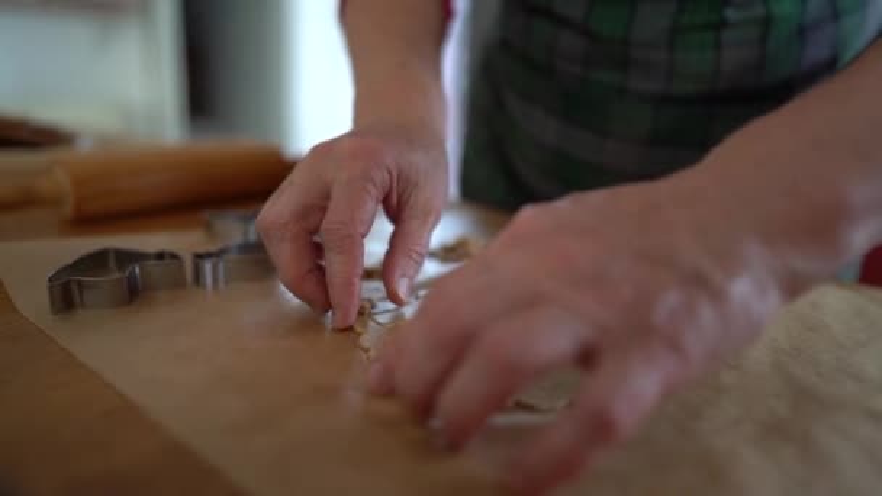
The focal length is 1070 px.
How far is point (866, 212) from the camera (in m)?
0.41
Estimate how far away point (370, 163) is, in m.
0.53
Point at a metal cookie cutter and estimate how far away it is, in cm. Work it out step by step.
Position in the image: (113, 279)
Endpoints: (50, 290), (183, 264)
Size in pixels = √((183 − 50)² + (290 − 264)²) = 136 px
Actual size ≈ 7.0 cm
Depth = focal length × actual size / size in pixels = 1070 × 7.0 / 136 = 55.1 cm
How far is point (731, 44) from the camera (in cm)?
64.6
